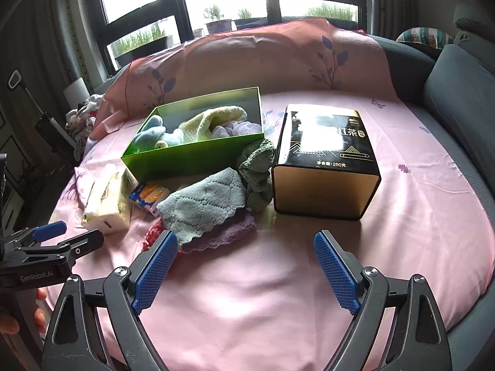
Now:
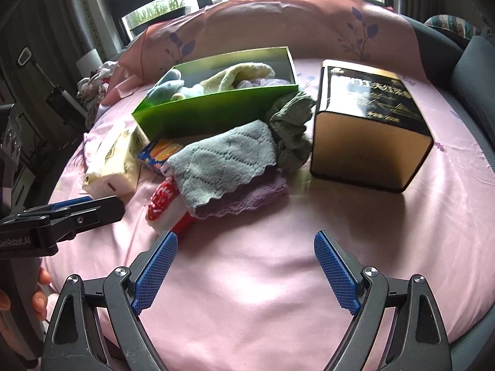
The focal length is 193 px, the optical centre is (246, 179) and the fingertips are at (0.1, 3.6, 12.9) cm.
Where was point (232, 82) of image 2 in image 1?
[208, 127]
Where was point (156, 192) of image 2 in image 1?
[149, 232]
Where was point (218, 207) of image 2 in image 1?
[199, 244]
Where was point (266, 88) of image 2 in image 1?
[236, 137]
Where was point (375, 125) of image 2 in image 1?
[324, 172]
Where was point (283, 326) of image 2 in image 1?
[258, 335]
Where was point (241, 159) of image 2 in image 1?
[216, 204]
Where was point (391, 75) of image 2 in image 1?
[350, 113]
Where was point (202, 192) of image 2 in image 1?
[186, 232]
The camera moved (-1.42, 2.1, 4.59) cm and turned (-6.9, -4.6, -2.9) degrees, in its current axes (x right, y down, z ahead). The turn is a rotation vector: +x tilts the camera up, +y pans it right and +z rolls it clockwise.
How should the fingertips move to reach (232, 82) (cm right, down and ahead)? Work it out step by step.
In image 1: (208, 127)
Lens distortion: too large to triangulate
Estimated depth ≈ 29.8 cm
Right of the camera ≈ -2.4 cm
Down from the camera ≈ -16.6 cm
From the fingertips = (right, down, depth) - fingertips = (-2.4, -16.6, 29.8) - (0.1, 3.6, 12.9) = (-2.5, -20.2, 16.9) cm
Between the fingers? no
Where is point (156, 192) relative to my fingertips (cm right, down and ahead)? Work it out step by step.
In image 1: (149, 232)
Lens distortion: too large to triangulate
Estimated depth ≈ 18.3 cm
Right of the camera ≈ -9.2 cm
Down from the camera ≈ 1.4 cm
From the fingertips = (right, down, depth) - fingertips = (-9.2, 1.4, 18.3) - (0.1, 3.6, 12.9) = (-9.3, -2.2, 5.4) cm
Between the fingers? no
